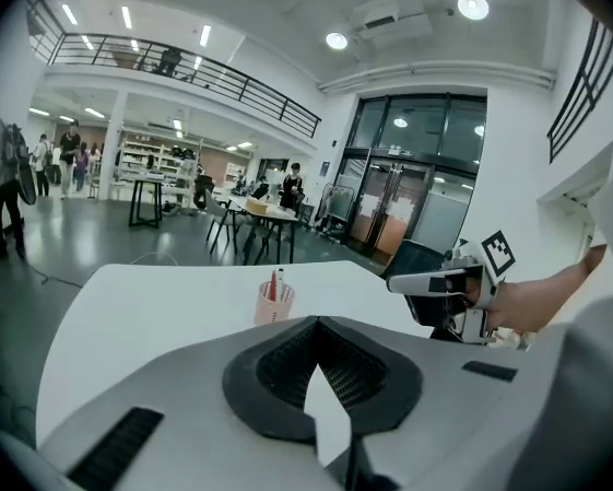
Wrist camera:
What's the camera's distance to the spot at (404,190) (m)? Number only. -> 3.320
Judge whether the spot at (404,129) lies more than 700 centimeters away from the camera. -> No
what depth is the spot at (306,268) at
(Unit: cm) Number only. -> 77.3
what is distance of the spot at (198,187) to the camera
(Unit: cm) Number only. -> 372.7
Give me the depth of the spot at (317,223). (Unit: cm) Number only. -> 494.3
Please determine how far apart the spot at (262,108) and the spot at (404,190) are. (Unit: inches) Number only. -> 170.1
